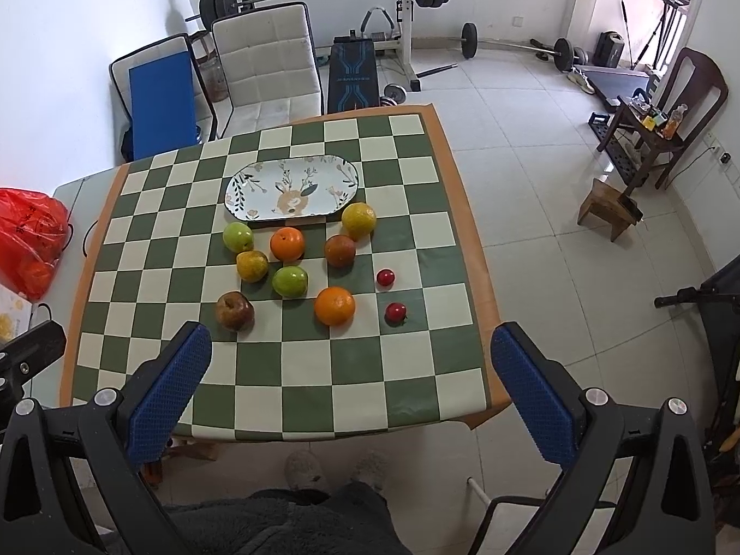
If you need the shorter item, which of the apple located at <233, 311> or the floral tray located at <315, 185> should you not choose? the floral tray
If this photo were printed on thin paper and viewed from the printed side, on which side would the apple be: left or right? left
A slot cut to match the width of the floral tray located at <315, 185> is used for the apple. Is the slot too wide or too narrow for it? too wide
